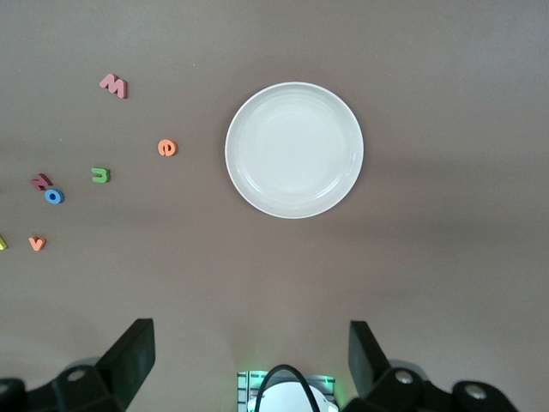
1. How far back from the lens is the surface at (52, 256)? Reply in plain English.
In this image, the depth of the surface at (52, 256) is roughly 0.586 m.
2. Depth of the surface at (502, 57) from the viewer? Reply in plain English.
The camera sees the surface at (502, 57) at a depth of 0.444 m.
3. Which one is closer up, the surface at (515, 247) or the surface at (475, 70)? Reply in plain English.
Checking the surface at (515, 247) against the surface at (475, 70), the one with less depth is the surface at (475, 70).
